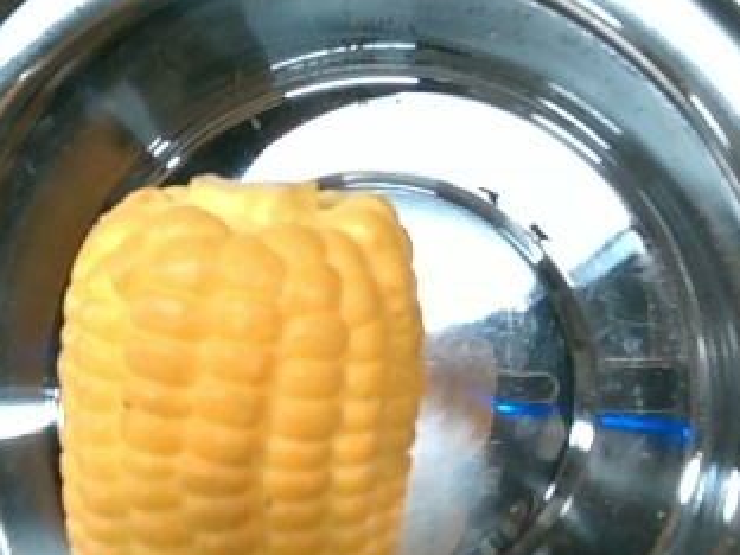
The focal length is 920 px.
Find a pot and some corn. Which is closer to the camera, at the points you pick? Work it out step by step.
Pot: pixel (672, 454), depth ~ 25.5 cm
Corn: pixel (240, 364), depth ~ 9.9 cm
Comparison: 9.9 < 25.5
Answer: corn
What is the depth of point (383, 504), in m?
0.113
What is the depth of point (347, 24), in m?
0.240
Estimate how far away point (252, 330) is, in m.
0.099
